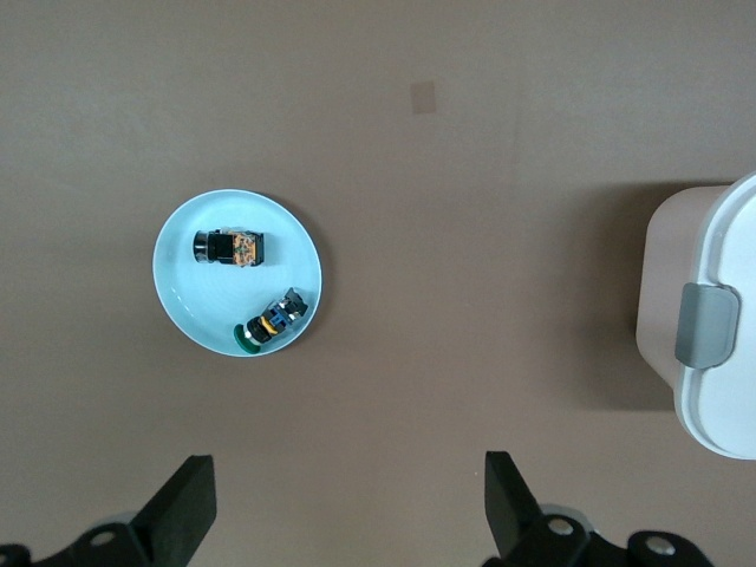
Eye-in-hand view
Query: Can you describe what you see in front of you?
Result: I'm looking down on a plain beige-brown surface with a round light blue plate on the left, holding two small dark objects with colourful details. A pale container with a white lid and a grey clip is partly in view on the right. My two black gripper fingers reach in from the bottom, and there's a small tan square mark near the top.
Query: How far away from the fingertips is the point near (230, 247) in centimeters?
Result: 35.6 centimetres.
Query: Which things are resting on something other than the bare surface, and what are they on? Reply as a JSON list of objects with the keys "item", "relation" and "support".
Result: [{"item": "small black and orange patterned object", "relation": "on", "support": "light blue plate"}, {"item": "small multicoloured object with a dark green end", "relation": "on", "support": "light blue plate"}]
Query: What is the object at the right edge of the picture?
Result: It's a pale plastic container with a white lid and a grey clip on its side.
